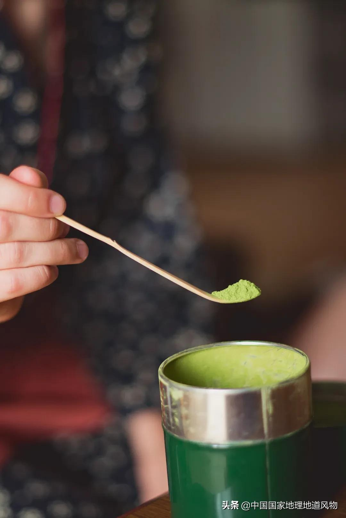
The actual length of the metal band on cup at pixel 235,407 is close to 0.06 m.
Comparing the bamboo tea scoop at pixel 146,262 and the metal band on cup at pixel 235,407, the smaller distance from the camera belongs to the metal band on cup.
